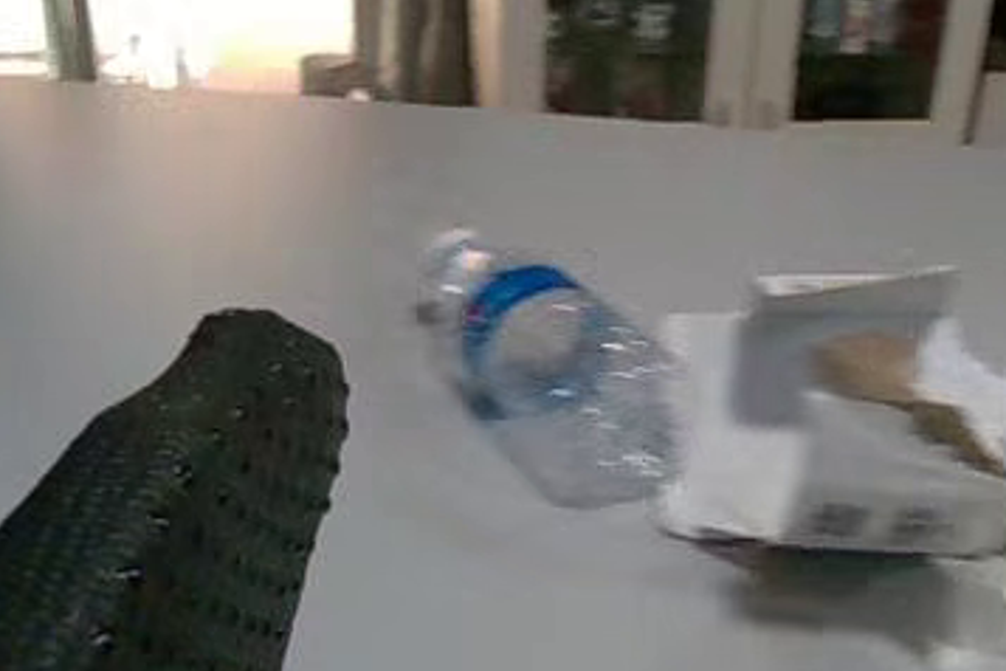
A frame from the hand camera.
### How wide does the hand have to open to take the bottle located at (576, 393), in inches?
2.4 in

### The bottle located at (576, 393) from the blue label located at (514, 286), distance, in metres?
0.048 m

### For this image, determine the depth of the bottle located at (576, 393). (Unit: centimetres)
41.7 cm

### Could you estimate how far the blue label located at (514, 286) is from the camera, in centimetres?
40.0 cm

